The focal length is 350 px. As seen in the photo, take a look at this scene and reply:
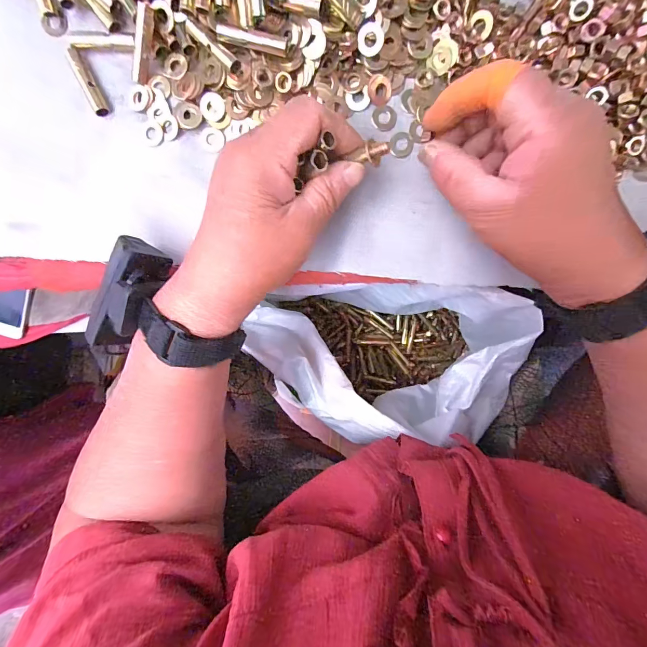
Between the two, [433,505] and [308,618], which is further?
[433,505]

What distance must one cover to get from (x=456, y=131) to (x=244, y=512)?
0.334 meters

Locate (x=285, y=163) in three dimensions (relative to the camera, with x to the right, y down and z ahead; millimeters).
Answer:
(-19, -80, 177)

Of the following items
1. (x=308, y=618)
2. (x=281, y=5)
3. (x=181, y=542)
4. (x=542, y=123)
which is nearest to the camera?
(x=542, y=123)

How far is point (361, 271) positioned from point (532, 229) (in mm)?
109

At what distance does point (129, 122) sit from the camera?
247 mm

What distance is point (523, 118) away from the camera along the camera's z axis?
16.6 cm

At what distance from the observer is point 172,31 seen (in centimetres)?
23.4

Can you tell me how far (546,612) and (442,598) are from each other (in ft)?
0.156

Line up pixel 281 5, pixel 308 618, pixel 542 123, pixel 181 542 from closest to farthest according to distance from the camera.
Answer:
pixel 542 123 → pixel 308 618 → pixel 281 5 → pixel 181 542

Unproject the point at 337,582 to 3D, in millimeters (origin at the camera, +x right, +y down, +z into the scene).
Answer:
(8, 149, 203)

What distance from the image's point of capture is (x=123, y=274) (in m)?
0.213

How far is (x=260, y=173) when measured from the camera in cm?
17.5

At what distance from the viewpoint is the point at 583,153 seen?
16.9 cm

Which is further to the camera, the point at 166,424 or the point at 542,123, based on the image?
the point at 166,424

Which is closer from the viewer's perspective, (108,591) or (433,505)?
(108,591)

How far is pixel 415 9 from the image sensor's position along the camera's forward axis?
22.3cm

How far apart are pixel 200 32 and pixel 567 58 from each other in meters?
0.235

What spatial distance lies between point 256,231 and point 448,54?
0.589 feet

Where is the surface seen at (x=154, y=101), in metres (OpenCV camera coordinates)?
(-0.117, -0.154, 0.245)

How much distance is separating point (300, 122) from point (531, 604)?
0.264 meters

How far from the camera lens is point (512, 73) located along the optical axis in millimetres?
166

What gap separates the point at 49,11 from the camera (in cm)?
23.5
